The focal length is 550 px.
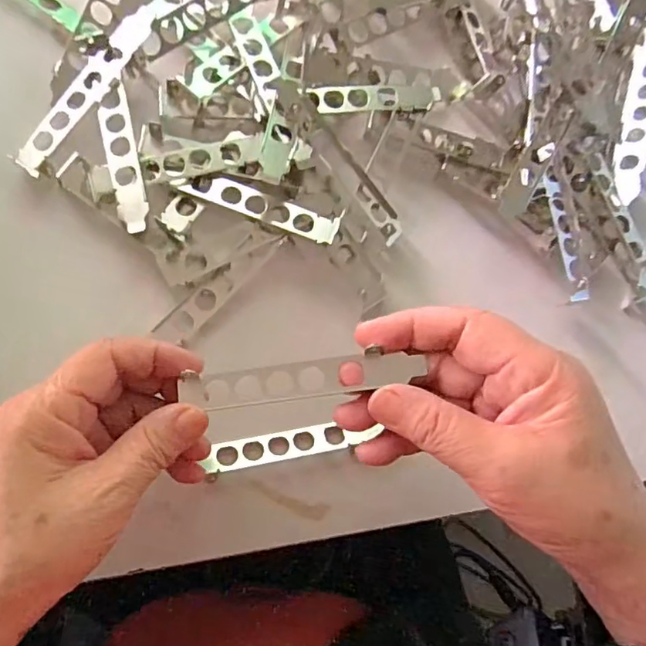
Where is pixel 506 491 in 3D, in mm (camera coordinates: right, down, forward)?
(75, 70, 225)

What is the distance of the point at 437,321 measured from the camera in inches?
9.92

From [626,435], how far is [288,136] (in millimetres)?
290

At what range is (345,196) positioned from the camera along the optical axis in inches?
14.12

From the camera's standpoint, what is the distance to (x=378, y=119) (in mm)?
373

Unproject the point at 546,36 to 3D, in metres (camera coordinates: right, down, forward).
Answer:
(0.145, -0.185, 0.399)

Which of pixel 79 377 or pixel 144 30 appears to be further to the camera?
pixel 144 30

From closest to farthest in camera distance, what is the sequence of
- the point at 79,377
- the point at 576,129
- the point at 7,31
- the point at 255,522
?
the point at 79,377, the point at 255,522, the point at 7,31, the point at 576,129

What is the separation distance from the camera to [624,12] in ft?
1.400

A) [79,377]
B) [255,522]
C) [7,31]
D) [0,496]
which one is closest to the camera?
[0,496]

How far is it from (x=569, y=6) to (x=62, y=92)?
1.105 feet

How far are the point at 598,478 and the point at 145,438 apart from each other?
0.193 meters

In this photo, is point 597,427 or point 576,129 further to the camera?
point 576,129

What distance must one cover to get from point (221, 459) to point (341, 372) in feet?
0.329

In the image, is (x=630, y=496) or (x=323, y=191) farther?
(x=323, y=191)

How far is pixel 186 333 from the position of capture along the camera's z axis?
1.061 ft

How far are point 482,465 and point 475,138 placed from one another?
0.249 metres

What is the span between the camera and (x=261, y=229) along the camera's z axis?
1.106ft

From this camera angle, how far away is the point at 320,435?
325 millimetres

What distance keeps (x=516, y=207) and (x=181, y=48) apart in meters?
0.235

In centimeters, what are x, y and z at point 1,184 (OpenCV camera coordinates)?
(-19.6, -8.3, 32.9)

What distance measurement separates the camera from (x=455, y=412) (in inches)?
9.54

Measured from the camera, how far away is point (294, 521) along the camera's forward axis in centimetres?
31.6
